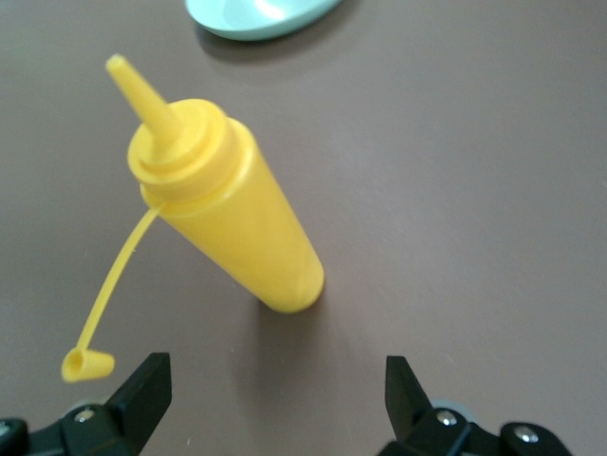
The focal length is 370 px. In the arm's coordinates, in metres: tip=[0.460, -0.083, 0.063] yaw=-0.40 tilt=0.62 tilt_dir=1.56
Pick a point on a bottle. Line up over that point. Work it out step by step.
Bottle: pixel (229, 213)
Spot straight below the gripper: (317, 374)
Error right in the picture: about -0.001 m
Error up in the picture: about 0.046 m
Picture right, in the arm's axes = (cos(yaw), sin(yaw)) = (cos(-0.40), sin(-0.40)) = (0.921, -0.389)
Picture up, in the arm's axes = (-sin(yaw), cos(yaw)) = (0.389, 0.921)
Move = error right * picture right + error up * picture up = -0.001 * (0.921, -0.389) + 0.046 * (0.389, 0.921) = (0.017, 0.043) m
Goal = tip + move = (0.460, -0.083) + (0.017, 0.043) = (0.477, -0.040) m
Distance to move = sqrt(0.017^2 + 0.043^2) = 0.046 m
Lined up to begin with (within 0.02 m)? 0.046 >= 0.02, so no
